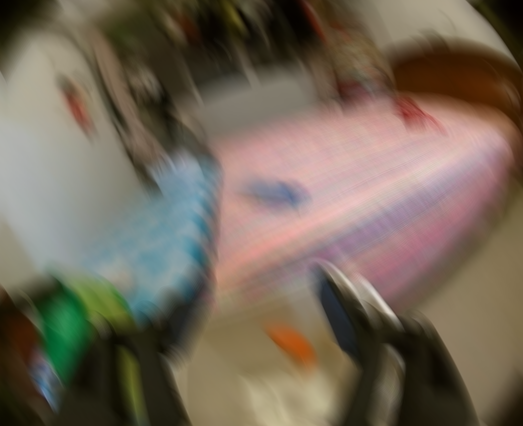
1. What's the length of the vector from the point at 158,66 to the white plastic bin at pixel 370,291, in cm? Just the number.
305.3
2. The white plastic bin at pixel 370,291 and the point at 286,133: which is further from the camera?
point at 286,133
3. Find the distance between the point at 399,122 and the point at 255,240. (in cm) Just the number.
84.7
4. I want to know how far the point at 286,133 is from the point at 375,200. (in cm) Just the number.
81.7
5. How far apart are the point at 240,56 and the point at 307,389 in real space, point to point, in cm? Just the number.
305.7
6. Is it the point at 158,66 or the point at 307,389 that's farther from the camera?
point at 158,66
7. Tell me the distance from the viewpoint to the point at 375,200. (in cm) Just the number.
31.2
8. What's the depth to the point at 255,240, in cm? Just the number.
32.0
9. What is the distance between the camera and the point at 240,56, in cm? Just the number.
200.4
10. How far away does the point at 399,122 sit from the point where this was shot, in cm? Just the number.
65.2
